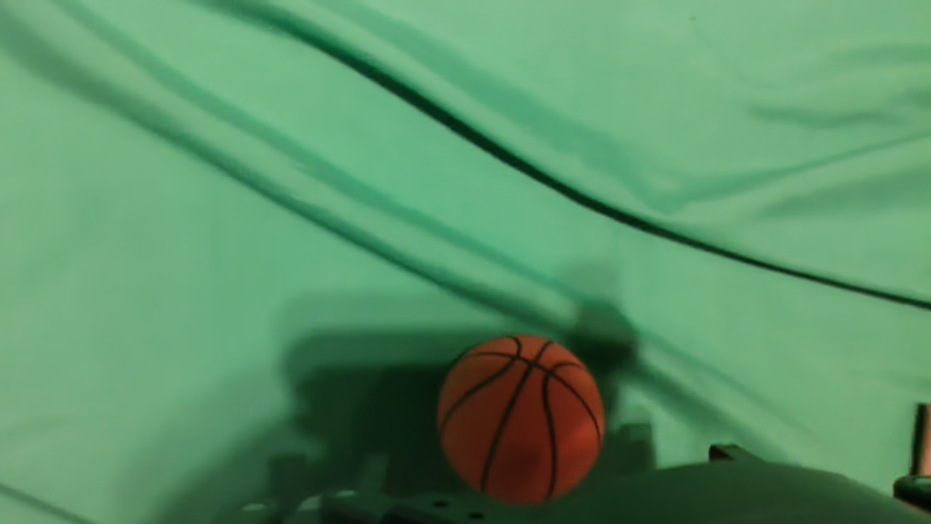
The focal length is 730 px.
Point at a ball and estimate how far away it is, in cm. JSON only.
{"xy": [521, 422], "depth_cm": 24.3}
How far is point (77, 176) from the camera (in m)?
0.269
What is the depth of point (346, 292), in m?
0.286
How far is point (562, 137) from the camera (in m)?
0.293
